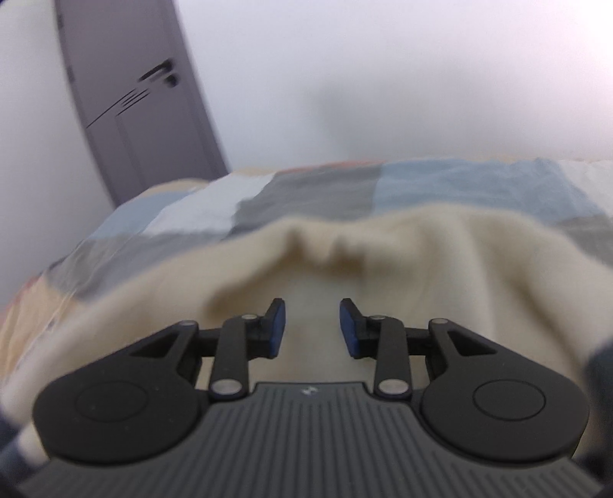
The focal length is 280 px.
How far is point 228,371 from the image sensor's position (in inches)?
2.42

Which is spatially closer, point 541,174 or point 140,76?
point 541,174

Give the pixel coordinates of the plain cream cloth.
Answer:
(440, 268)

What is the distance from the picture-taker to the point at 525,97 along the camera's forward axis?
0.59m

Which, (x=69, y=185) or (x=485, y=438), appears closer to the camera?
(x=485, y=438)

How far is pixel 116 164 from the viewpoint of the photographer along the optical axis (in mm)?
1217

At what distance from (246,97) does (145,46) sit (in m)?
0.54

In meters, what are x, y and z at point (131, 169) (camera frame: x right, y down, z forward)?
(-0.902, -0.331, 1.199)

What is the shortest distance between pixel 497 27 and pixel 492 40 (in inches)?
2.04

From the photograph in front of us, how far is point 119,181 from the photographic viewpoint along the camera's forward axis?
127.8cm

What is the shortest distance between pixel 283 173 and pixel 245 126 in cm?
57.6

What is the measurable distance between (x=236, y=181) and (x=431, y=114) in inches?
24.00

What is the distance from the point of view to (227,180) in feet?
1.67

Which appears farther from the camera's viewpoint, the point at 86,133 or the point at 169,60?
the point at 86,133

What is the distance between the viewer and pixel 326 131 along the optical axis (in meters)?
0.86

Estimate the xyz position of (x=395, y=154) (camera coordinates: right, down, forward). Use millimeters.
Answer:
(268, -253, 841)

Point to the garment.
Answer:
(415, 262)

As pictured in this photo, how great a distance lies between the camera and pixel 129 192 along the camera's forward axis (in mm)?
1299

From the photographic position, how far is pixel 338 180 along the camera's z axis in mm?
374
